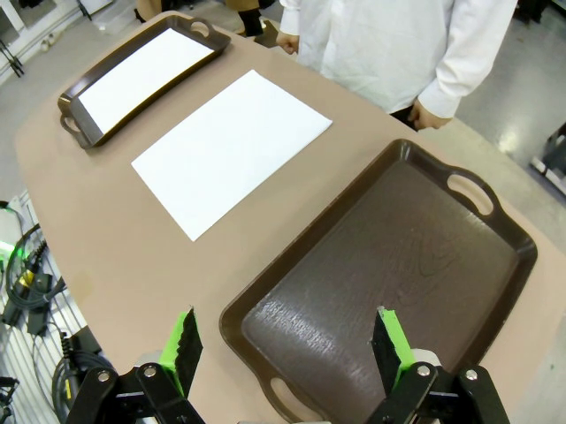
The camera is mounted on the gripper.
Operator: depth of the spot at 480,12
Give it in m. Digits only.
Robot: 0.372
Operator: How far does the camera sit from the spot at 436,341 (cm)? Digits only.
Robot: 35.9
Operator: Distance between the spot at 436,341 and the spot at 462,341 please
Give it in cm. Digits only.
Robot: 3.8
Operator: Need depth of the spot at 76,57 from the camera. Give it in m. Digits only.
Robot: 2.359
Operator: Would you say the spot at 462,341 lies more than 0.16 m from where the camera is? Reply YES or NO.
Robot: YES
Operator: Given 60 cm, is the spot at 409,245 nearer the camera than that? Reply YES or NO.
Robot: YES
